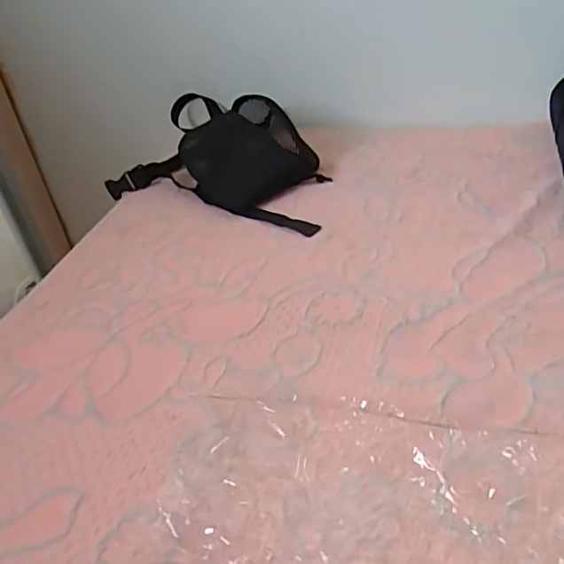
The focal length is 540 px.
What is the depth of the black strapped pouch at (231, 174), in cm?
78.0
